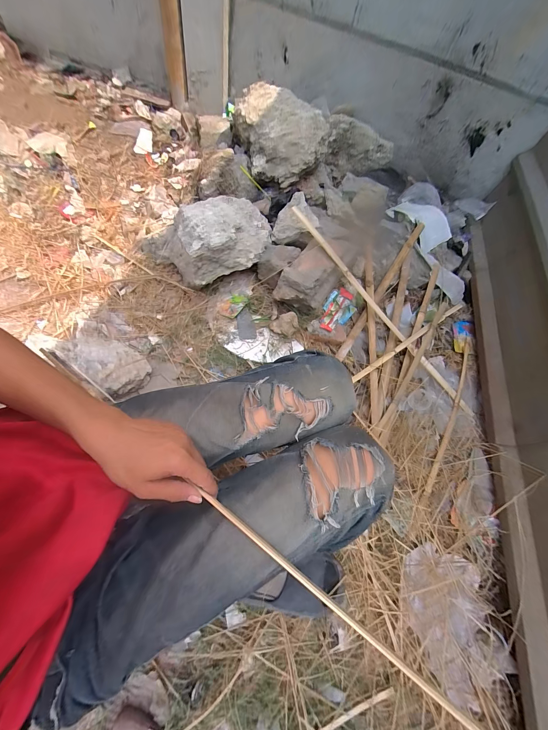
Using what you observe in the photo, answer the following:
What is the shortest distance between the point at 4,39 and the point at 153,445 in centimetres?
189.7

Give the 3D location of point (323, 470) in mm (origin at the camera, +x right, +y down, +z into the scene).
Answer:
(60, 128, 326)

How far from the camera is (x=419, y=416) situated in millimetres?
870

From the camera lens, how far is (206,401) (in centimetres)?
38.0

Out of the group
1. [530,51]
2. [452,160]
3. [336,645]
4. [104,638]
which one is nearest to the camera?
[104,638]

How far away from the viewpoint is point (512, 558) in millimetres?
675

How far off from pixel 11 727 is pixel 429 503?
0.851 m

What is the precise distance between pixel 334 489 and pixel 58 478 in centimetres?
34.8

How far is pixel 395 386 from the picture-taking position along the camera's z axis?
34.67 inches

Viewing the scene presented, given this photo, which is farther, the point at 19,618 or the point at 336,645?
the point at 336,645

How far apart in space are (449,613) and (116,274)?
4.322 ft

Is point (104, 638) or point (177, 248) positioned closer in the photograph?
point (104, 638)

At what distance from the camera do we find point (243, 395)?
35.4cm

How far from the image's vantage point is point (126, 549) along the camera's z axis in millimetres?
357

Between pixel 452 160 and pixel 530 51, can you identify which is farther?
pixel 452 160

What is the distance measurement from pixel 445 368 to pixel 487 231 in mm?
732

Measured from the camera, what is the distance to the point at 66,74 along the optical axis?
1.151 m

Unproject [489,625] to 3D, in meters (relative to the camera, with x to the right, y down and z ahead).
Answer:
(0.499, 0.603, 0.621)

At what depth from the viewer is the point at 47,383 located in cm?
30.8

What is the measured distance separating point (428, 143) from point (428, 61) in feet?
0.875

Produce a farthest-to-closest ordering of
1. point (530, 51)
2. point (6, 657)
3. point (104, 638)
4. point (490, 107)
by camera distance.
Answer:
point (490, 107)
point (530, 51)
point (104, 638)
point (6, 657)

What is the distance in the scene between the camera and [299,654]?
0.584 metres

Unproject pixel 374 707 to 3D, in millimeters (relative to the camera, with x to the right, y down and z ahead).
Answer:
(209, 714, 558)
